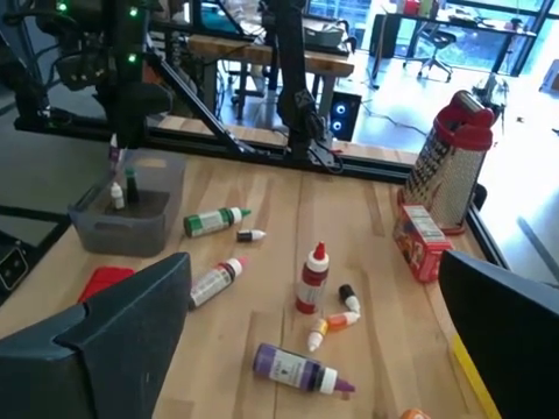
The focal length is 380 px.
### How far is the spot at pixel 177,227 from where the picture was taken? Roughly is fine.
0.65 m

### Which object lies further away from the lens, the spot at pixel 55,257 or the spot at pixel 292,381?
the spot at pixel 55,257

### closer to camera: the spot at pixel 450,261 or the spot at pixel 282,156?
the spot at pixel 450,261

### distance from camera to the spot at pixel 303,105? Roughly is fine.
0.77 m

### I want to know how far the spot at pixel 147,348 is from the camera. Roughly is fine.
0.08 m

